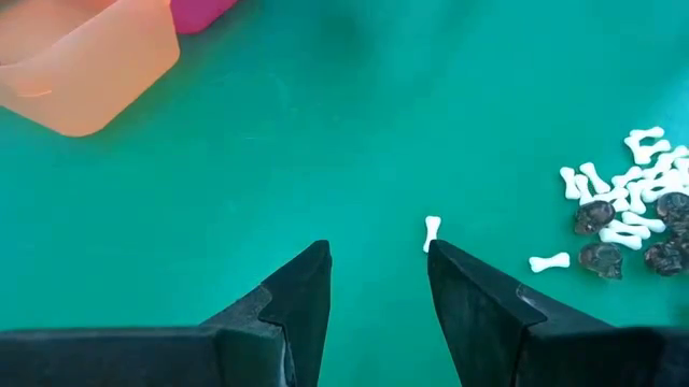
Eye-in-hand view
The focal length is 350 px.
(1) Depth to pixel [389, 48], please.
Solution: Roughly 32.1 cm
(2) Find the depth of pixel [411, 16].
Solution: Roughly 34.8 cm
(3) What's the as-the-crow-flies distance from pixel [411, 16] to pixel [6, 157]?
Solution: Roughly 35.3 cm
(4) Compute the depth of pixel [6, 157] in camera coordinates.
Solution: Roughly 23.7 cm
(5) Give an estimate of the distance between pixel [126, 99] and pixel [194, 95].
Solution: Roughly 4.9 cm
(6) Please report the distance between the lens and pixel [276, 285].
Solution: Roughly 7.5 cm
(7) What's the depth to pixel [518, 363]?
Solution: Roughly 6.0 cm
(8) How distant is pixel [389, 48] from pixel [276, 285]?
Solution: Roughly 29.5 cm
